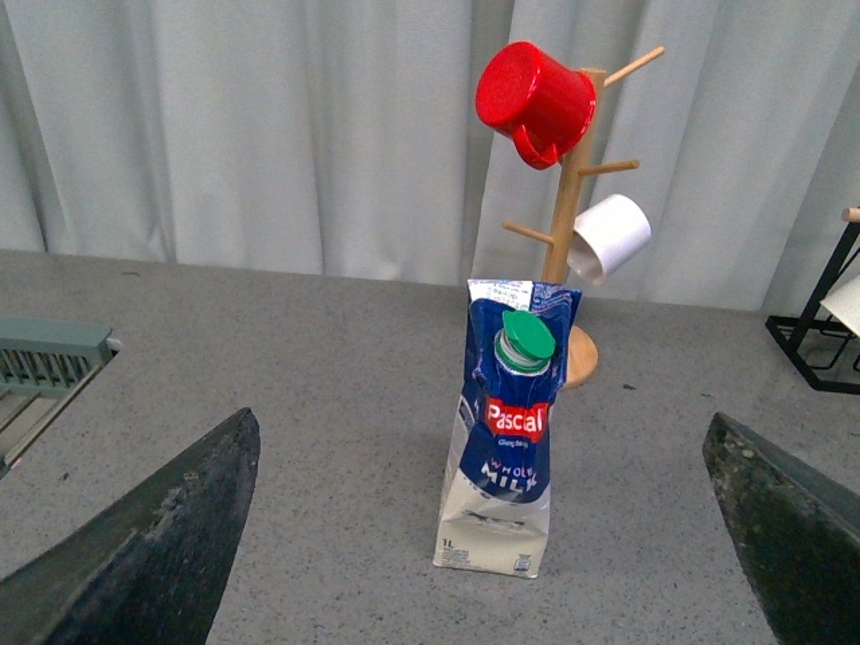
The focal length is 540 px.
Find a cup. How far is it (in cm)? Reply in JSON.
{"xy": [532, 100], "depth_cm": 39.0}
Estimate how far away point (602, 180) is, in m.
0.614
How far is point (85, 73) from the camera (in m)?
0.607
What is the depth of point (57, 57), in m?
0.595
